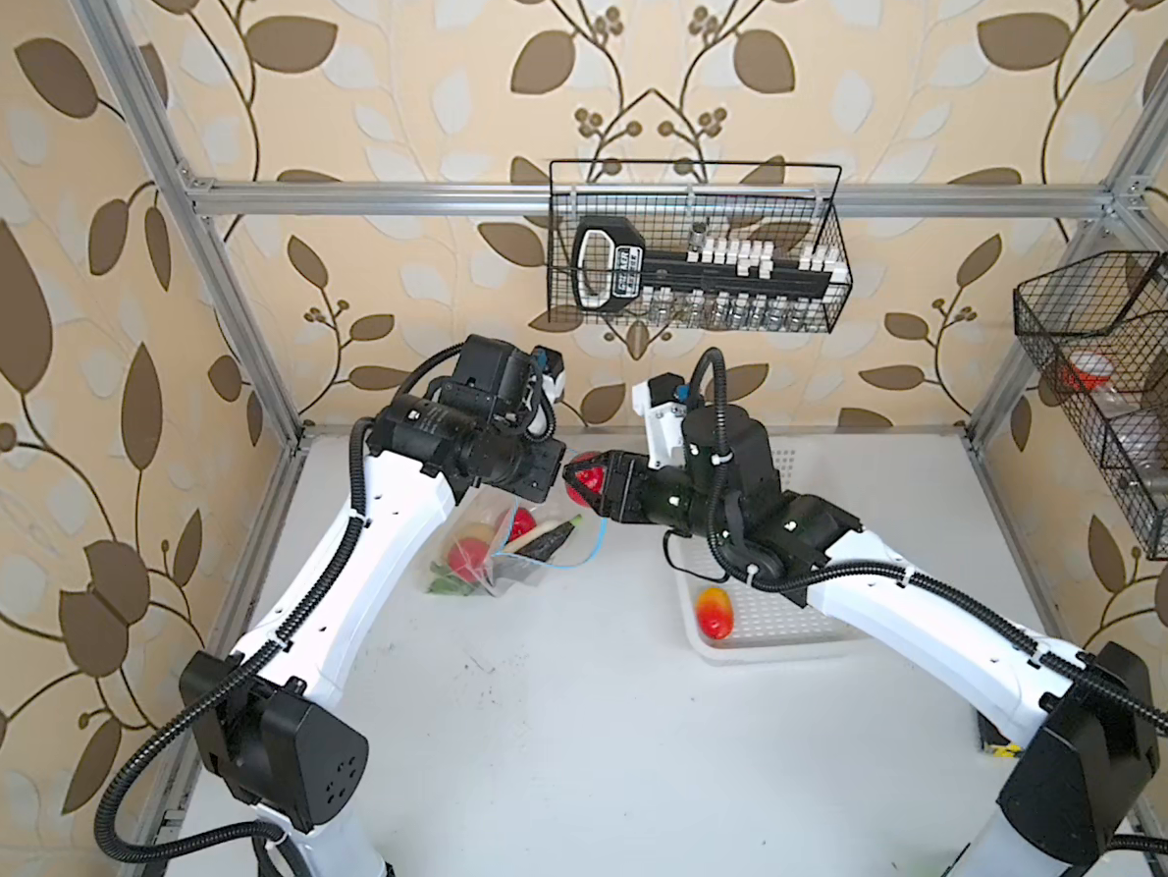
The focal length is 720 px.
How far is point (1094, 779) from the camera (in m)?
0.428
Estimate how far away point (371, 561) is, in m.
0.490
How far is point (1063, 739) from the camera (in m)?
0.425
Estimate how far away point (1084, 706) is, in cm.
49.7
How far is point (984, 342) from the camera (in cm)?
111.9
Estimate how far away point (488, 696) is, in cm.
93.2
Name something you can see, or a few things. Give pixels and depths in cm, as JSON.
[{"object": "black tool in basket", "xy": [716, 284], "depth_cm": 84.4}, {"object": "side wire basket", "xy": [1161, 376], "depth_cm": 82.0}, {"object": "red white item in basket", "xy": [1090, 369], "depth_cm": 81.7}]
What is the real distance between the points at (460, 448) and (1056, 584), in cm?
97.2
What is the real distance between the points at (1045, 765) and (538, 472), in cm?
46.6
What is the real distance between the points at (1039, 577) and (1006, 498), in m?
0.153
